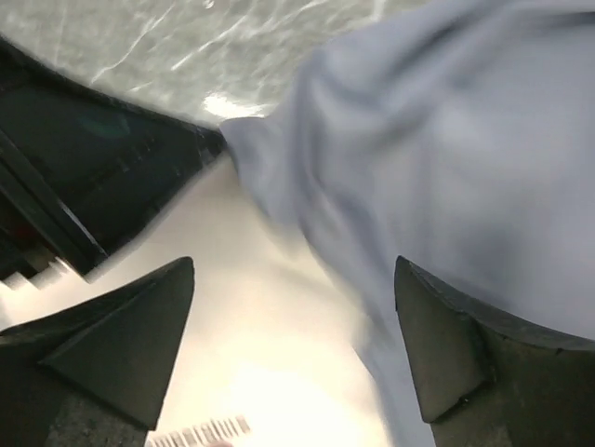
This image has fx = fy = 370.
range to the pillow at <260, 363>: 10.1 in
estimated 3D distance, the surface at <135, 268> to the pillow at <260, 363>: 4.5 in
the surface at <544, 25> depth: 9.9 in
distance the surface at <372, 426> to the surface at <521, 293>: 5.2 in
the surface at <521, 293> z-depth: 9.3 in
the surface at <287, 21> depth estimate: 12.4 in
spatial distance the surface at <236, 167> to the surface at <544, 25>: 9.3 in
